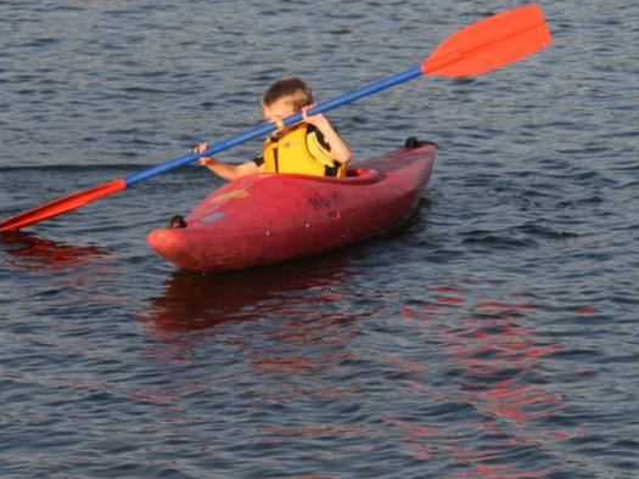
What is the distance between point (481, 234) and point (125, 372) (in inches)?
137

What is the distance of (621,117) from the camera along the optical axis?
54.7 feet

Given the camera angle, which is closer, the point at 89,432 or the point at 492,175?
the point at 89,432

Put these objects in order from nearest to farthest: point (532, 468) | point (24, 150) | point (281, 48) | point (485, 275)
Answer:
1. point (532, 468)
2. point (485, 275)
3. point (24, 150)
4. point (281, 48)

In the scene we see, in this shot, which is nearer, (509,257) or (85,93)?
(509,257)

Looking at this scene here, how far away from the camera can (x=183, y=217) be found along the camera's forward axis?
44.5 feet

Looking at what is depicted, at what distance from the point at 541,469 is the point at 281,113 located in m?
4.32

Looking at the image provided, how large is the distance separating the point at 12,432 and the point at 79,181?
5062 millimetres

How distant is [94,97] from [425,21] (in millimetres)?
4302

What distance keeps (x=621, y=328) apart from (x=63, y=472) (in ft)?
12.5

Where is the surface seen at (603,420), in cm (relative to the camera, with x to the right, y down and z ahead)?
(158, 101, 1045)

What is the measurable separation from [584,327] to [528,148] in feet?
13.8

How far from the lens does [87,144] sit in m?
16.3

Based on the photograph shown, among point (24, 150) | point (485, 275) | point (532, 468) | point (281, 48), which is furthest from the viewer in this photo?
point (281, 48)

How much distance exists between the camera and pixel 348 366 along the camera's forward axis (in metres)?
11.4

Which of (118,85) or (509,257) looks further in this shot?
(118,85)

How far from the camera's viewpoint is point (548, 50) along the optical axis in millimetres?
19091

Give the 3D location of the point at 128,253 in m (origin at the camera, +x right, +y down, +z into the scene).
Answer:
(-1.40, 0.10, 13.70)

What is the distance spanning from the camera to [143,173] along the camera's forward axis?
13.7m

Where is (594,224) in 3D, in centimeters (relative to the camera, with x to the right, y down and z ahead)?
(205, -11, 1388)

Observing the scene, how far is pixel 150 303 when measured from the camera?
12637mm

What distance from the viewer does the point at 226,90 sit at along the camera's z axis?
1800cm

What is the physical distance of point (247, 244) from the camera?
1284 centimetres
